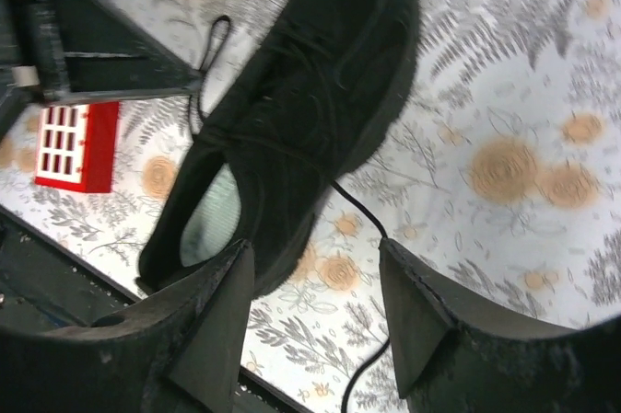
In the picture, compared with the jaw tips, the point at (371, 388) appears lower.
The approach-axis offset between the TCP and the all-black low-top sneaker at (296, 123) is 10.5 centimeters.
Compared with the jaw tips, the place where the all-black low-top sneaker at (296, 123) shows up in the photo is higher.
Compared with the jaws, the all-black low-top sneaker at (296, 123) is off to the left.
